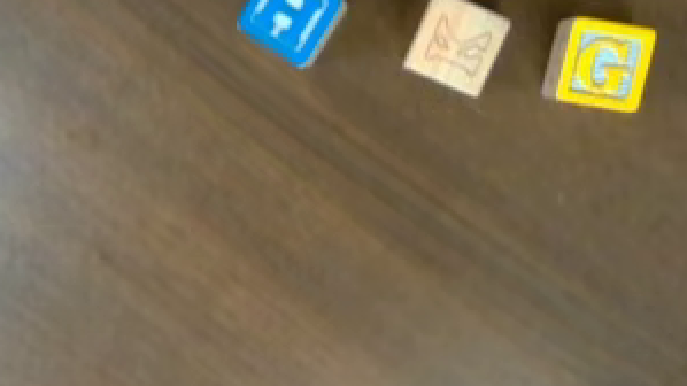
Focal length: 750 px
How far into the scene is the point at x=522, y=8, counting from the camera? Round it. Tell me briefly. From the viewpoint of this photo, the point at x=522, y=8 is 12 in away.
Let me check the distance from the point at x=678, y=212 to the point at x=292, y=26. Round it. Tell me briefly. From the point at x=678, y=212 to the point at x=292, y=26 it is 7 in.
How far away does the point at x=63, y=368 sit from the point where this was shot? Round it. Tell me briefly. Relative to the camera, the point at x=63, y=368 sits at a depth of 14 in.
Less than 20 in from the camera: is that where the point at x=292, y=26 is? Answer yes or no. Yes.
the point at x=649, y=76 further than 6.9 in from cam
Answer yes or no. Yes.
